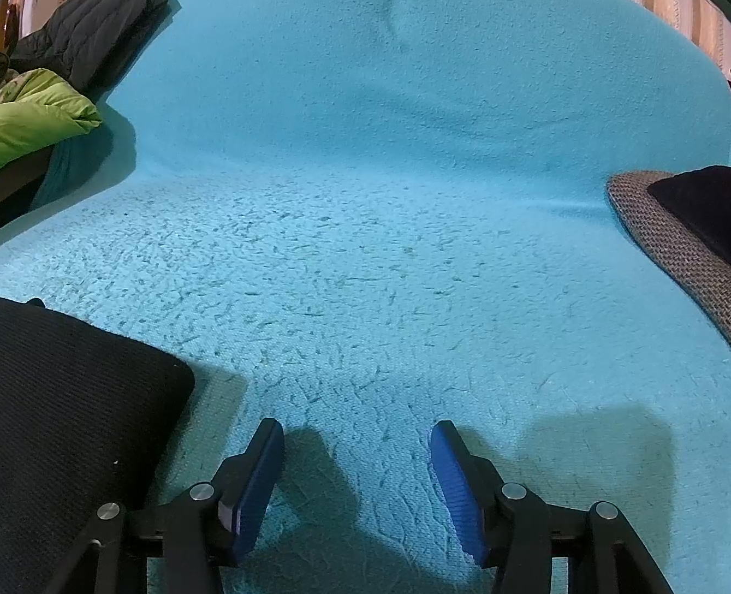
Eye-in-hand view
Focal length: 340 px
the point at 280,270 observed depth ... 23.1 cm
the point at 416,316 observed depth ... 20.5 cm
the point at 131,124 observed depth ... 46.4 cm
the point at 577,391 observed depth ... 16.6 cm
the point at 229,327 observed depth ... 17.9 cm
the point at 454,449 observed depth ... 9.7 cm
